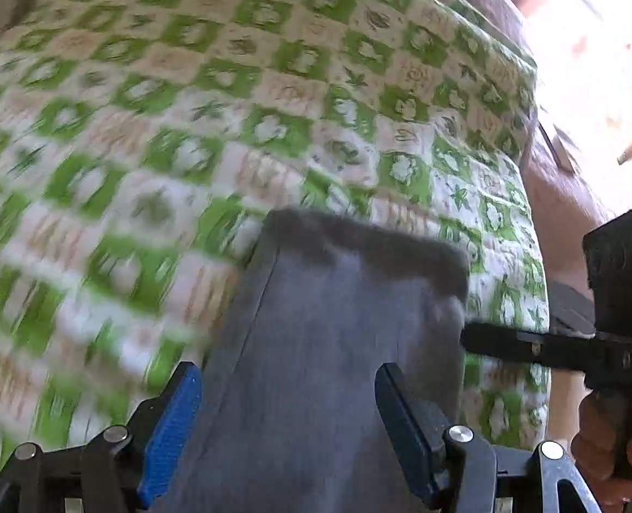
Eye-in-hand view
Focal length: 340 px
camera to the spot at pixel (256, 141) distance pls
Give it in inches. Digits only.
7.4
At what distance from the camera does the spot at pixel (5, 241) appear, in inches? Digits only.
4.5
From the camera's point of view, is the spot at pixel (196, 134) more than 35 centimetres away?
No
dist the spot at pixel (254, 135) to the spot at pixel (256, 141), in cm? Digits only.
0.5
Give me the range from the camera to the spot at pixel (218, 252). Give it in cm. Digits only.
15.6
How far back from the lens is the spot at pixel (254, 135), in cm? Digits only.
18.8
